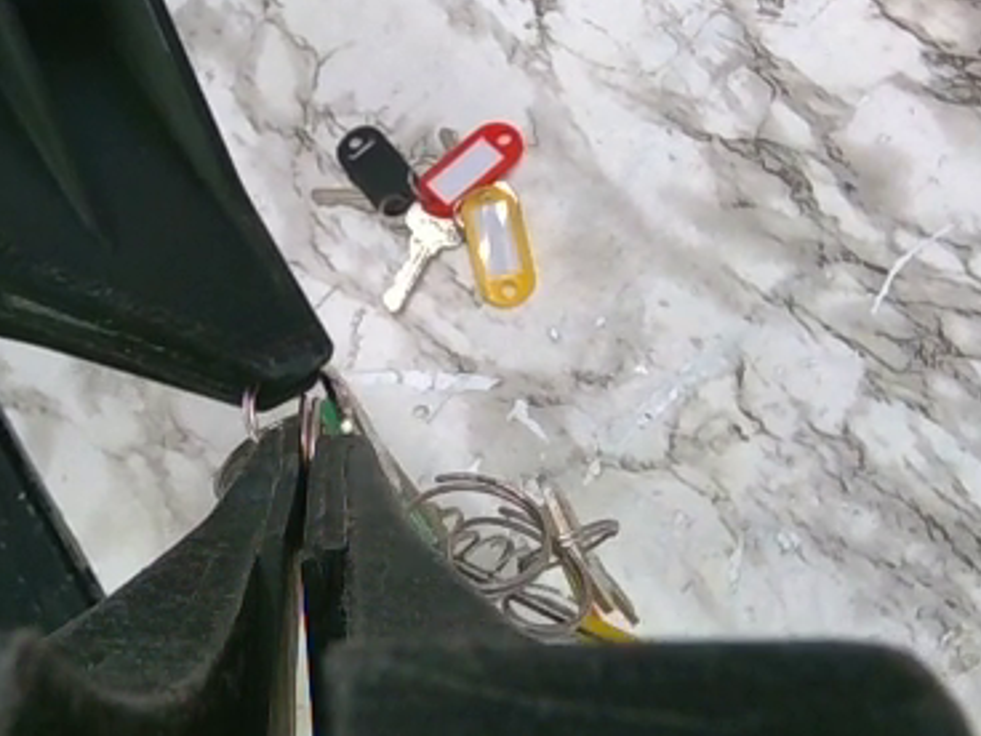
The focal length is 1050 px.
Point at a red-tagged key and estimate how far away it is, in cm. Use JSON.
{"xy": [491, 150], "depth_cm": 42.2}
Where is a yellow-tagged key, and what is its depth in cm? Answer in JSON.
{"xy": [497, 236], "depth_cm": 40.7}
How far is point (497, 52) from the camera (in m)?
0.440
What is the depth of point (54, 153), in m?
0.155
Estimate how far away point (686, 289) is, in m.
0.380
